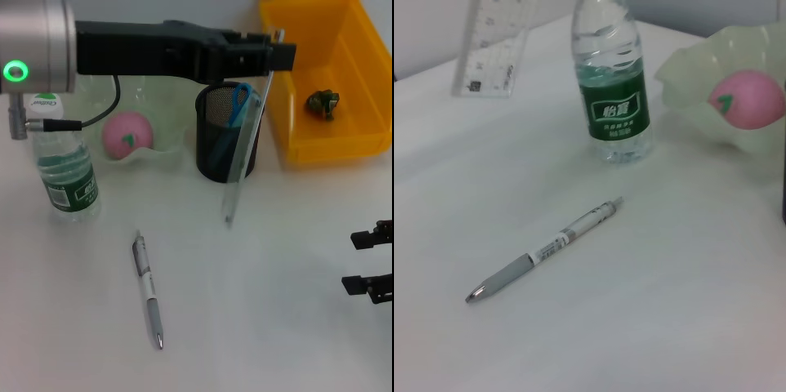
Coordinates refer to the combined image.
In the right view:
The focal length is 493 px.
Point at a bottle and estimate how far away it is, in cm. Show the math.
Position in the image: (613, 82)
Endpoints: (578, 84), (643, 76)
Size in pixels = sqrt((643 - 578)^2 + (84 - 76)^2) = 65 px
Actual size ≈ 5.8 cm
Distance from the camera = focal length * actual size / size in pixels = 493 * 5.8 / 65 = 44.0 cm
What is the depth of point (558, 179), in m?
0.475
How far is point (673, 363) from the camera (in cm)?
28.7
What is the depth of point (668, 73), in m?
0.490
